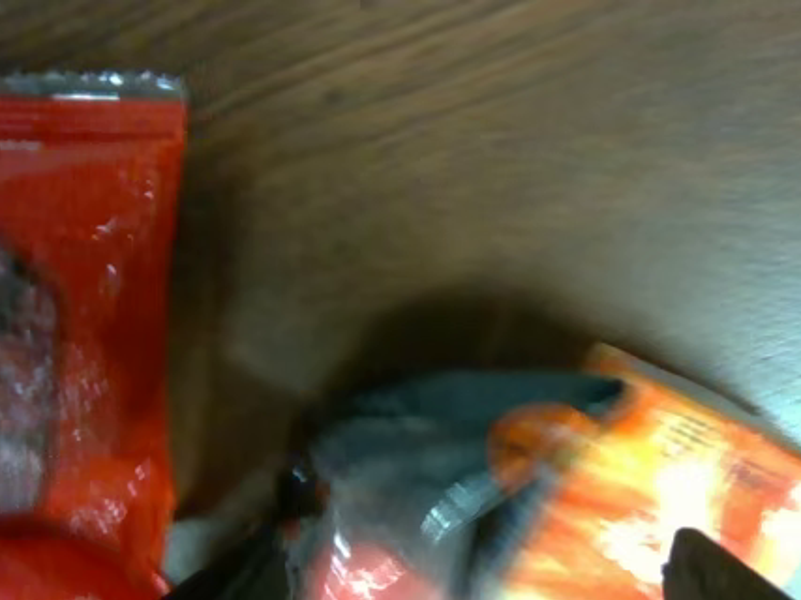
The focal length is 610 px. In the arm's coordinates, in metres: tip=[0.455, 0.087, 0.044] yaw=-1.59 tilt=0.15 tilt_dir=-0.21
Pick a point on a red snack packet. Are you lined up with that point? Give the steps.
Red snack packet: pixel (32, 160)
Going straight down, the gripper lands at: (471, 492)
Offset right in the picture ≈ -0.080 m
Offset up in the picture ≈ 0.060 m
Picture right, in the arm's axes = (cos(yaw), sin(yaw)) = (cos(-1.59), sin(-1.59)) = (-0.019, -1.000)
Picture up, in the arm's axes = (-sin(yaw), cos(yaw)) = (1.000, -0.019)
Move = offset right * picture right + offset up * picture up = -0.080 * (-0.019, -1.000) + 0.060 * (1.000, -0.019) = (0.062, 0.079) m
Goal = tip + move = (0.455, 0.087) + (0.062, 0.079) = (0.517, 0.166) m
Length of the move = sqrt(0.062^2 + 0.079^2) = 0.100 m
Lined up (within 0.02 m)? 0.100 >= 0.02, so no
